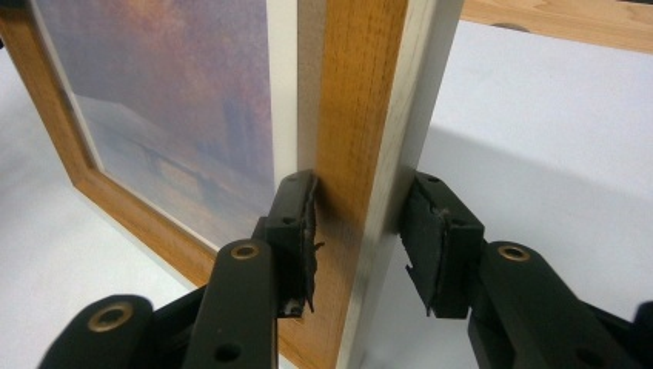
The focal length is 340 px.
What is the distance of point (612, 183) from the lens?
0.20 meters

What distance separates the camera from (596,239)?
0.18m

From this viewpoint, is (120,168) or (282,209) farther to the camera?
(120,168)

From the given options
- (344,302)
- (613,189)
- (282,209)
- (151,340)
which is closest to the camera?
(151,340)

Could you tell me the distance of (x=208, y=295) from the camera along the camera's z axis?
57mm

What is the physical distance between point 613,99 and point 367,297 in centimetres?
24.5

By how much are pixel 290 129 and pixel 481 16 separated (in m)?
0.33

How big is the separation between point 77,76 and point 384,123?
0.19 meters

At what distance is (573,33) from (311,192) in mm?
339

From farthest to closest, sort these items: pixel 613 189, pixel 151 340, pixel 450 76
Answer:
pixel 450 76 > pixel 613 189 > pixel 151 340

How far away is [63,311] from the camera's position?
0.22m

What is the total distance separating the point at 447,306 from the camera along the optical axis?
0.08 m

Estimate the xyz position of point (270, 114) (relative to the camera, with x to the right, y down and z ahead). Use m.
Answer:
(-0.016, -0.020, 0.095)

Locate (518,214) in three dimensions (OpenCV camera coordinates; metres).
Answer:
(0.114, 0.018, 0.198)

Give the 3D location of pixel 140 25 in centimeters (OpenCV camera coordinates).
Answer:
(-6.6, -5.7, 11.8)

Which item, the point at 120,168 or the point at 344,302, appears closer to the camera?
the point at 344,302

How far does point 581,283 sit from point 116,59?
0.836 feet

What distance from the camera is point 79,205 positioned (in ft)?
0.87

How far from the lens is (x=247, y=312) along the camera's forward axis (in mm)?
54

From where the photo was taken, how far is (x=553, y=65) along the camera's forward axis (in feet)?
0.84

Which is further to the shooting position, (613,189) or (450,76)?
(450,76)

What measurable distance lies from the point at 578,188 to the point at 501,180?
0.04 metres

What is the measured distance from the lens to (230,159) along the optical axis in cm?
12.7
